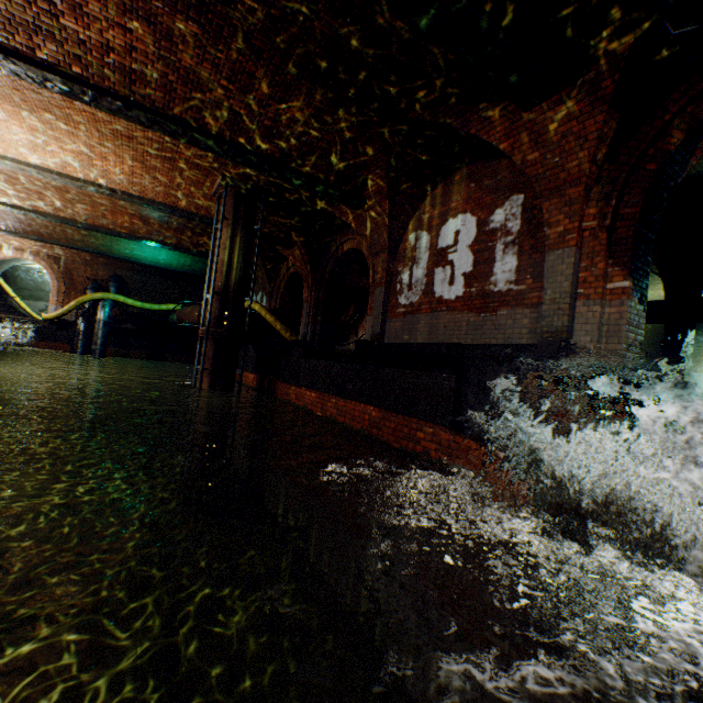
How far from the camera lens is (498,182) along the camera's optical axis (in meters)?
7.23

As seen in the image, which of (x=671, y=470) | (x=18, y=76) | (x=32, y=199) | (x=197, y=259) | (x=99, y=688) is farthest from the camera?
(x=197, y=259)

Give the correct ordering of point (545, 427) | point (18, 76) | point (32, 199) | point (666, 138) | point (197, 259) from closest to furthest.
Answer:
point (545, 427), point (666, 138), point (18, 76), point (32, 199), point (197, 259)

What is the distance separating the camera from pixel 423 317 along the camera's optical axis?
28.4ft

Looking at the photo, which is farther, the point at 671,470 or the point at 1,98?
the point at 1,98

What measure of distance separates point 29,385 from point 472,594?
24.4 m

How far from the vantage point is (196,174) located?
984 centimetres

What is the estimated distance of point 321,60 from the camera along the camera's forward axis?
563cm

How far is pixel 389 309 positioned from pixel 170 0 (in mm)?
7162

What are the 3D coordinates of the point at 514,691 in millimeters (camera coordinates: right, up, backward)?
(1658, -3455, -3572)

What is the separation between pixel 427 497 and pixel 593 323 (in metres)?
3.59

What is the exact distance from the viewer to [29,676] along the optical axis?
541cm

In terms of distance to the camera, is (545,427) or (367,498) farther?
(367,498)

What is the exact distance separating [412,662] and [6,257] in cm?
2792

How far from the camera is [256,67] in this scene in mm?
5922

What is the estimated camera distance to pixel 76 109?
24.4 feet

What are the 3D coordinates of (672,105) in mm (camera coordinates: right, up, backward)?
(4370, 3339, -4781)

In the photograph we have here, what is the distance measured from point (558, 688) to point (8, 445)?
2008cm

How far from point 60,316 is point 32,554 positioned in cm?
1621

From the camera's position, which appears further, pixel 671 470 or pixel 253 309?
pixel 253 309

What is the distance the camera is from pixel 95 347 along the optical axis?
1842 cm

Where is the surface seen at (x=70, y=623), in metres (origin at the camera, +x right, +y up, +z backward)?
(-5.02, -4.86, -6.29)

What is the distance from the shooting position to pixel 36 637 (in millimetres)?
5945
